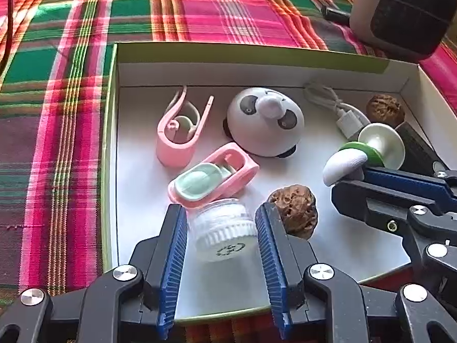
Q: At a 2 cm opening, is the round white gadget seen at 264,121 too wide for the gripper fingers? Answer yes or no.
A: yes
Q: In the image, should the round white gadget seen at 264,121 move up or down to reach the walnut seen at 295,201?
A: down
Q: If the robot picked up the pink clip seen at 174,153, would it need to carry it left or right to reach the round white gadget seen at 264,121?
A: right
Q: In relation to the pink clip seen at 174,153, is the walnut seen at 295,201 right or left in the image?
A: right
